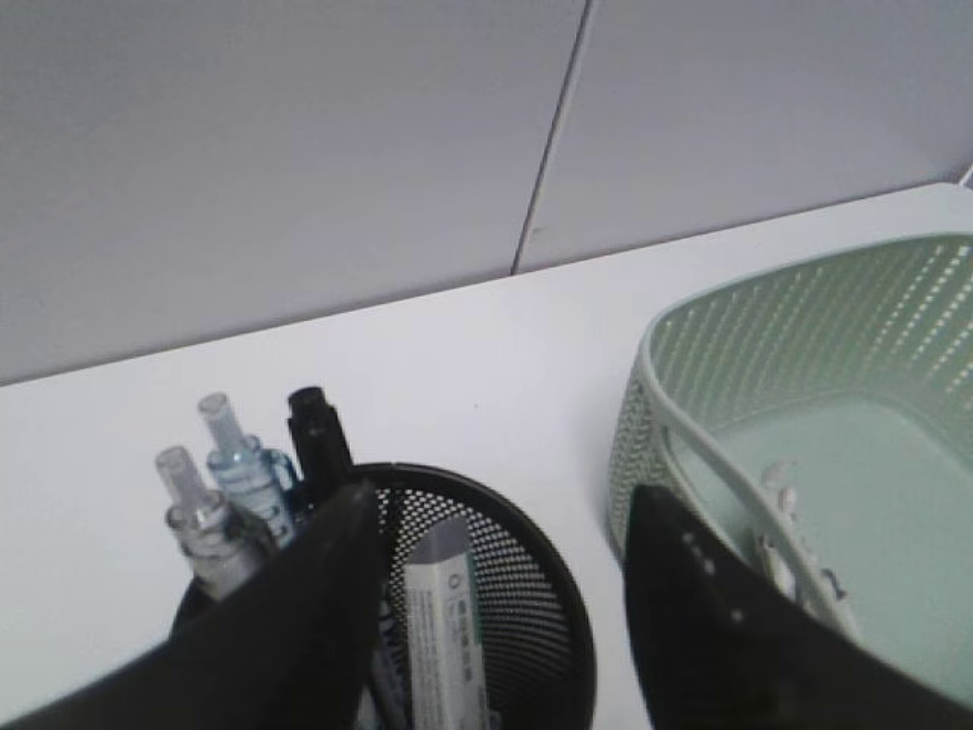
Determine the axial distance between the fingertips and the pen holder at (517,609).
3.6 cm
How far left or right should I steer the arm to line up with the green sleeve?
Left: 1.1 cm
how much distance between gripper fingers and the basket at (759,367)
22.2 cm
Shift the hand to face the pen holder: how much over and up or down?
Right: 0.4 cm and down: 4.7 cm
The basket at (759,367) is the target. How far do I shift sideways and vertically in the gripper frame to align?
Right: 11.0 cm and down: 5.2 cm
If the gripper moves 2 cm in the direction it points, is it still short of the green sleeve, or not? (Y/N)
Y
